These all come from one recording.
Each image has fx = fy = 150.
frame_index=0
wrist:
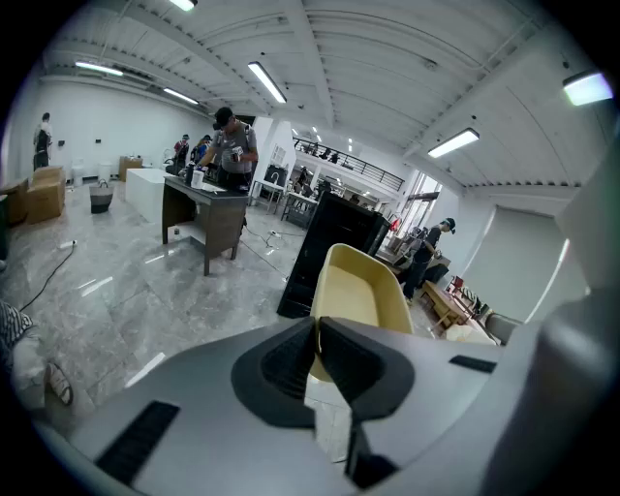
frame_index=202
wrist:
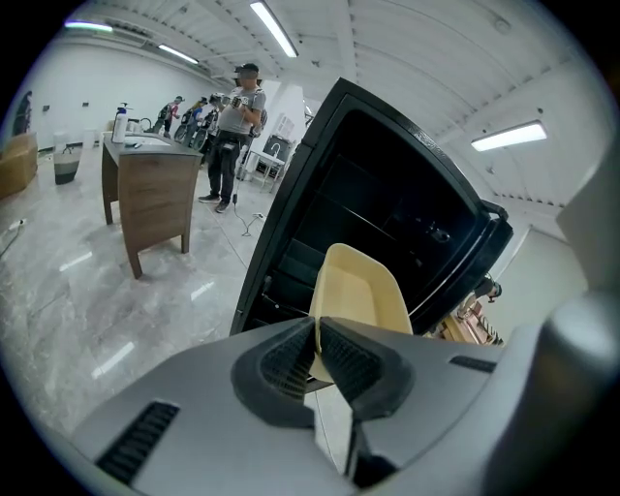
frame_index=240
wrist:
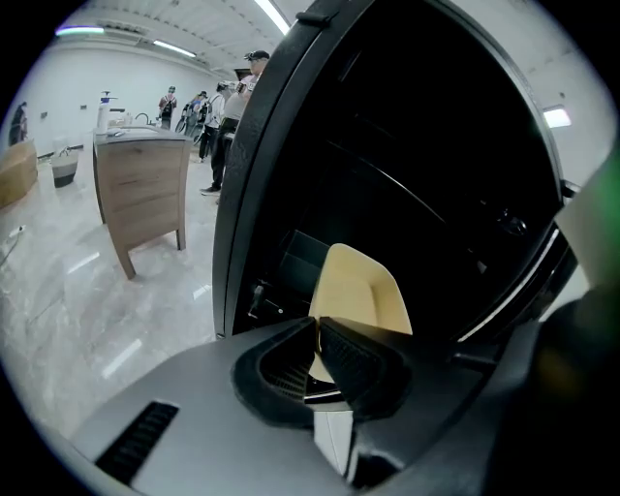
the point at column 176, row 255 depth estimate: 0.81 meters.
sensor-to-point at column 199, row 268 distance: 0.85 meters.
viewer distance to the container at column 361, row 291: 0.19 meters.
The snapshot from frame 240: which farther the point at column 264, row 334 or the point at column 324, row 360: The point at column 324, row 360.
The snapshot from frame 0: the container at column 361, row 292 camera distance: 0.19 meters.
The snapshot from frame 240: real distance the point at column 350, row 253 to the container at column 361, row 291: 0.05 meters.
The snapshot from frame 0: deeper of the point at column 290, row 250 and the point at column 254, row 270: The point at column 290, row 250.
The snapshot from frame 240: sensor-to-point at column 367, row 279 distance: 0.21 meters.
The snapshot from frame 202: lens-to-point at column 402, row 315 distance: 0.15 meters.
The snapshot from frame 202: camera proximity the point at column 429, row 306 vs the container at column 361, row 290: The container at column 361, row 290.
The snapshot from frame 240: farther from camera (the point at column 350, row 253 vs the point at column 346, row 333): The point at column 350, row 253.
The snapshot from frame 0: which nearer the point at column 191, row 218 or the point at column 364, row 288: The point at column 364, row 288.
